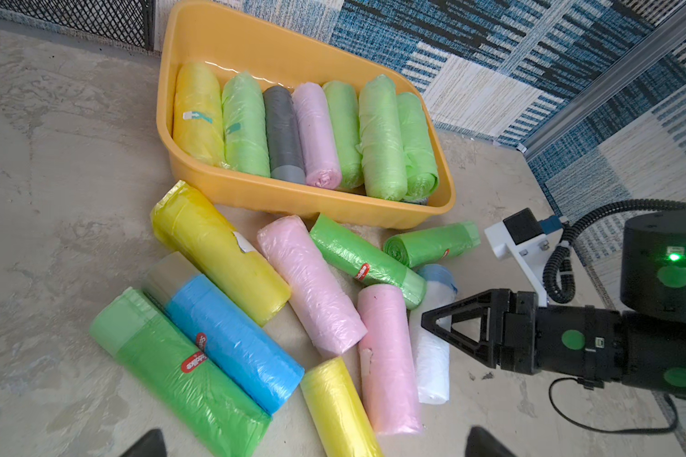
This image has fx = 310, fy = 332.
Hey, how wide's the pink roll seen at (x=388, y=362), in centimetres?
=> 5.1 cm
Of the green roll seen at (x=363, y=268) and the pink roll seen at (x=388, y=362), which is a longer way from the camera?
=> the green roll
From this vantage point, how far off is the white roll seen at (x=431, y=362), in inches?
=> 12.6 in
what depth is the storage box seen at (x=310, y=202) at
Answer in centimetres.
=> 31.5 cm
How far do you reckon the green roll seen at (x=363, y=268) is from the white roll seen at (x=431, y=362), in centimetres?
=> 11.6 cm
